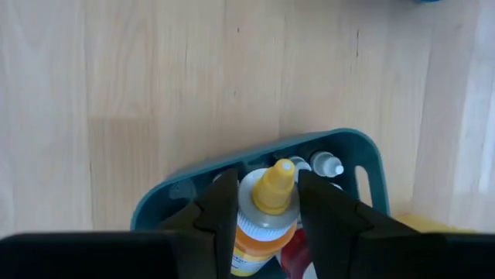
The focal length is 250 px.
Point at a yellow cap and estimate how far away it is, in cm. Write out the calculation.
Location: (276, 186)
Endpoints: (257, 181), (291, 190)
Span in pixels = sqrt((291 - 257)**2 + (190 - 181)**2) = 35 px
Actual span ~ 1.4 cm
Distance from the camera = focal length * actual span / span in pixels = 250 * 1.4 / 35 = 10.0 cm
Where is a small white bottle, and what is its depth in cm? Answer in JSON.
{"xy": [325, 163], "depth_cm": 17.3}
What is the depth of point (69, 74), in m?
0.170
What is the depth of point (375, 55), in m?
0.215
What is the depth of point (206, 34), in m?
0.185
